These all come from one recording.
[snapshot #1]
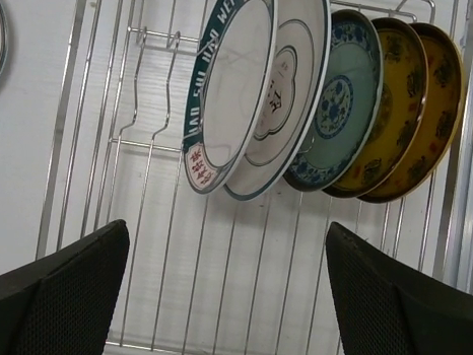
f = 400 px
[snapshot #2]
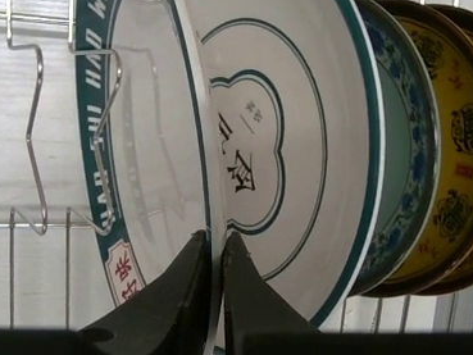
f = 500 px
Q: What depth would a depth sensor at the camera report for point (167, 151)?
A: About 20.0 centimetres from the camera.
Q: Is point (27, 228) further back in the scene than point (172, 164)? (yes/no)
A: Yes
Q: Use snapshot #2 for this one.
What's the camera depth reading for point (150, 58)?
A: 19.3 centimetres, roughly.
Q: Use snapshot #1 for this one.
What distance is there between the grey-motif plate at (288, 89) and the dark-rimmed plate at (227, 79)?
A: Just about 7.3 centimetres.
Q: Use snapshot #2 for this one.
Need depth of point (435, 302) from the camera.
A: Close to 39.7 centimetres.
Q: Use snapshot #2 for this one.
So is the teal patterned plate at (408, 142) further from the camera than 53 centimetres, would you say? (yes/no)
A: No
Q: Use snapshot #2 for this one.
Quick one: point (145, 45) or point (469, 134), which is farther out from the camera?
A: Point (469, 134) sits farther back.
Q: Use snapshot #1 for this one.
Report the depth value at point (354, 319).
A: Depth: 10.9 centimetres.
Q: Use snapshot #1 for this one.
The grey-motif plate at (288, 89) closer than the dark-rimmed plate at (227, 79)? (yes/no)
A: Yes
